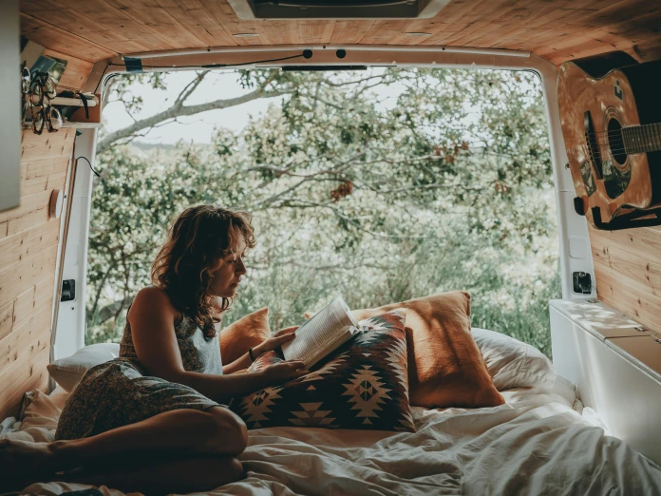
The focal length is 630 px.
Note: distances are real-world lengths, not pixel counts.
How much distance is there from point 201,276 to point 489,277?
10.4 ft

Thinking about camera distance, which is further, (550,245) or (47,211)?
(550,245)

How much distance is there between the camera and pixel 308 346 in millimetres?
2615

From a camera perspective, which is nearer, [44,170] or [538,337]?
[44,170]

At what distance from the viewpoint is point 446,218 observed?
16.6 ft

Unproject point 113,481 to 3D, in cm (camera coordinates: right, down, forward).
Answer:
(-62, 67, 179)

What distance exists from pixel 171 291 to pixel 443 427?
3.72ft

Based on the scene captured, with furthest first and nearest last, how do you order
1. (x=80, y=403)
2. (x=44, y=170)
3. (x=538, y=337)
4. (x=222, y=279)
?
(x=538, y=337) → (x=44, y=170) → (x=222, y=279) → (x=80, y=403)

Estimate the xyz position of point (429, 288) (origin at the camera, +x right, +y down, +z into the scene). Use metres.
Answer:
(0.77, 0.31, 4.85)

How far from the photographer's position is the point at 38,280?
302cm

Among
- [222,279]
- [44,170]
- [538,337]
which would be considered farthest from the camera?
[538,337]

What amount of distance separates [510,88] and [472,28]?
2364 mm

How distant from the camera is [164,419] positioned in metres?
1.88

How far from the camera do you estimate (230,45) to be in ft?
10.5

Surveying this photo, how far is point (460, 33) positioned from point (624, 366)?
64.0 inches

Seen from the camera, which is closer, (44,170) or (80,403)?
(80,403)

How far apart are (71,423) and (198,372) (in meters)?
0.49

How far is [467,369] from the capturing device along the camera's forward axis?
106 inches

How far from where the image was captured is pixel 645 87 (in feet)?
6.43

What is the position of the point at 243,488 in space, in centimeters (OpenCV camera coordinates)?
(-25, 68, 177)

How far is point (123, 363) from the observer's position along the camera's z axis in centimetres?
213

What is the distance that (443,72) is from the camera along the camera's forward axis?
16.2 feet

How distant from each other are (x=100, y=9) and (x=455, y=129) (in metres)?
3.29
